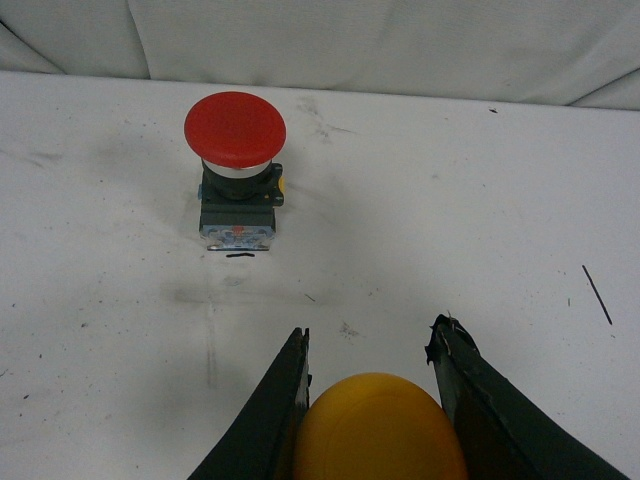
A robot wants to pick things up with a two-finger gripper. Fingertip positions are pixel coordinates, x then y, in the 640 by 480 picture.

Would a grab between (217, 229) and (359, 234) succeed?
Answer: No

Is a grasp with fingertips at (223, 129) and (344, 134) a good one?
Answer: No

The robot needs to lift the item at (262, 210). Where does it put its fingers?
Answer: [[167, 167], [304, 180]]

